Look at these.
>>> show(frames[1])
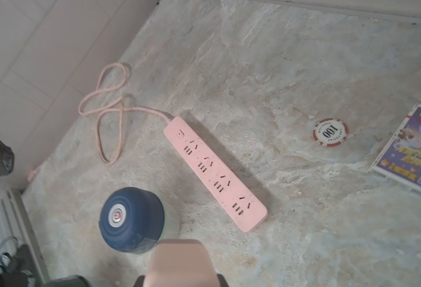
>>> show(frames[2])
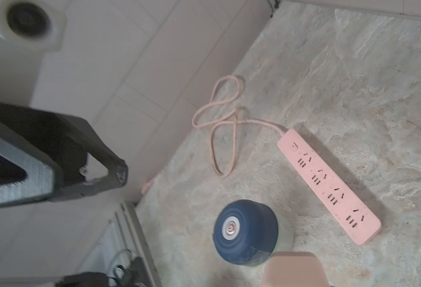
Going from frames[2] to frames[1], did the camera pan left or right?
Right.
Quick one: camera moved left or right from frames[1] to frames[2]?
Left.
